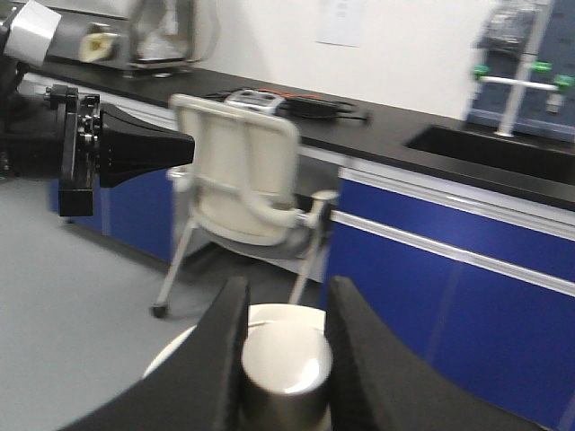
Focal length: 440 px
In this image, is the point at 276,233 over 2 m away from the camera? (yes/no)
no
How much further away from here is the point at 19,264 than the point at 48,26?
1.57 m
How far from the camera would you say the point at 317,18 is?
1.94 m
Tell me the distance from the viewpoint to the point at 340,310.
0.10 m
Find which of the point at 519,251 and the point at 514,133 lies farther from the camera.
the point at 514,133
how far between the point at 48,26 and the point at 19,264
1.88 m
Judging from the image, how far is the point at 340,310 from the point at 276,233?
1.26 m
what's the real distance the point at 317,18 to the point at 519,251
1.31 m
